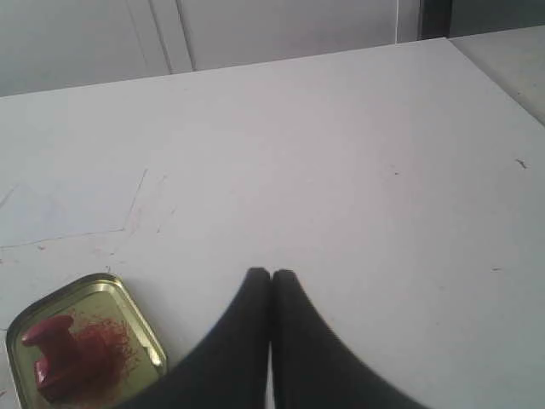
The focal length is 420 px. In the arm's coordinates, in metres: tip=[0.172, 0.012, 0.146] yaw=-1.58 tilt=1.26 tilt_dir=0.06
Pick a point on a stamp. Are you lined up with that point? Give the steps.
Stamp: at (54, 359)
Going straight down, the gripper lands: below the image
Offset right in the image ≈ -0.158 m
Offset up in the image ≈ 0.066 m
Image right, in the arm's axes = (cos(yaw), sin(yaw)) = (cos(-1.58), sin(-1.58)) = (-0.009, -1.000)
Image up, in the arm's axes = (-sin(yaw), cos(yaw)) = (1.000, -0.009)
Move = offset right × image right + offset up × image up = -0.158 × (-0.009, -1.000) + 0.066 × (1.000, -0.009) = (0.067, 0.157) m
New position = tip + move = (0.172, 0.012) + (0.067, 0.157) = (0.239, 0.169) m
Distance to move = √(0.067² + 0.157²) = 0.171 m
Lined up (within 0.02 m)? 0.171 ≥ 0.02, so no
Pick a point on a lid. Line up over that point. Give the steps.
Lid: at (136, 319)
Going straight down, the gripper lands: below the image
Offset right in the image ≈ -0.127 m
Offset up in the image ≈ 0.109 m
Image right, in the arm's axes = (cos(yaw), sin(yaw)) = (cos(-1.58), sin(-1.58)) = (-0.009, -1.000)
Image up, in the arm's axes = (-sin(yaw), cos(yaw)) = (1.000, -0.009)
Move = offset right × image right + offset up × image up = -0.127 × (-0.009, -1.000) + 0.109 × (1.000, -0.009) = (0.110, 0.126) m
New position = tip + move = (0.172, 0.012) + (0.110, 0.126) = (0.282, 0.138) m
Distance to move = √(0.110² + 0.126²) = 0.167 m
Lined up before moving (within 0.02 m)? 0.167 ≥ 0.02, so no
